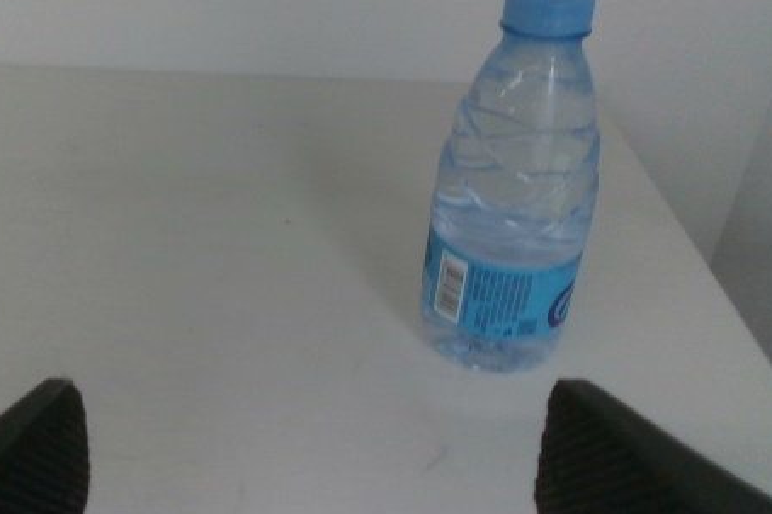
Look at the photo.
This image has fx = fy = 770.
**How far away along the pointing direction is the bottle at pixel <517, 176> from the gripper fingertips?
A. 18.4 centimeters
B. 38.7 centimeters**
A. 18.4 centimeters

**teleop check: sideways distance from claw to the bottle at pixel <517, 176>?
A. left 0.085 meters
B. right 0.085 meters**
B. right 0.085 meters

